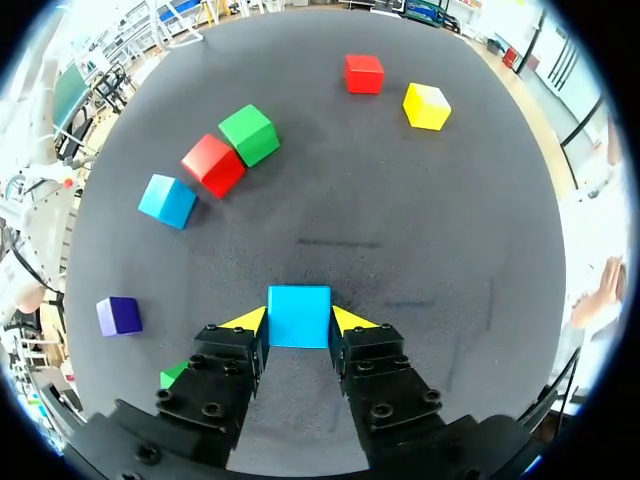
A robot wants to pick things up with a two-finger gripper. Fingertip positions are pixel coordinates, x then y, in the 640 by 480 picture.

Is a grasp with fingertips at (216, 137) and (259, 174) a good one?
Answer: Yes

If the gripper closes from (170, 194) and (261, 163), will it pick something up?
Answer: No

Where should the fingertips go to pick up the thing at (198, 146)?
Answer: [[217, 130], [250, 195]]

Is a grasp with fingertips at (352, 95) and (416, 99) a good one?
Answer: No

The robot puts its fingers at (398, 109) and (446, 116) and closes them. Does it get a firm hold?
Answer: Yes

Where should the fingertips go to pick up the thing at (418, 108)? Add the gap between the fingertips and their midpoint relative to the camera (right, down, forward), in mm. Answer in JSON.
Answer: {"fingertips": [[383, 106], [457, 120]], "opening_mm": 80, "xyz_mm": [106, -108, 147]}

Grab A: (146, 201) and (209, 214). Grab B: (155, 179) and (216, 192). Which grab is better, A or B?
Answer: A

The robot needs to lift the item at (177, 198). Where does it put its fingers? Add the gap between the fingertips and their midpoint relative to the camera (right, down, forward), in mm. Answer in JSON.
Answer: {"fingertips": [[151, 234], [178, 172]], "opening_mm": 55, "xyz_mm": [-115, -24, 143]}

